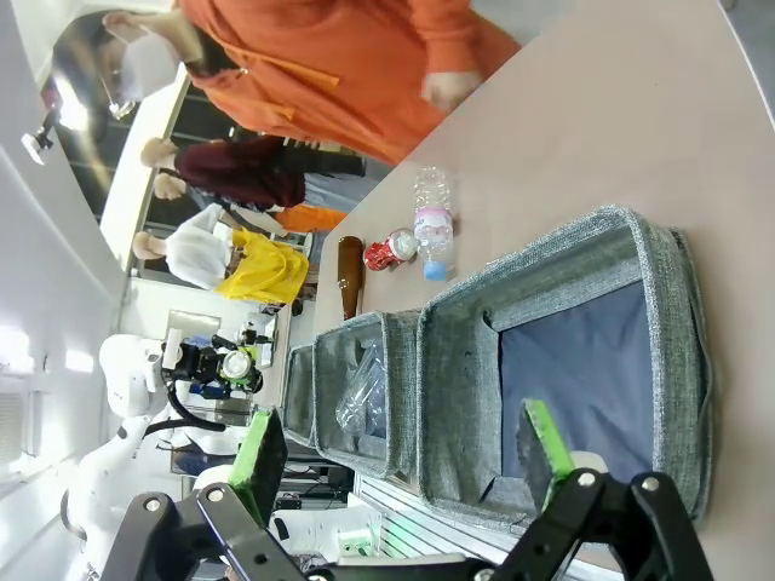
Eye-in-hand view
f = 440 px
To grasp the small plastic bottle located at <431, 187>, what opening width is needed, in inches? A rough figure will do. Number only.
Answer: 2
Along the viewing direction, how far away is the small plastic bottle located at <431, 187>, in inches? A rough figure will do. Number only.
Answer: 24
How much distance separates the camera from the square grey woven-fabric basket located at <389, 329>, in inches? A rough figure will do. Number only.
Answer: 22
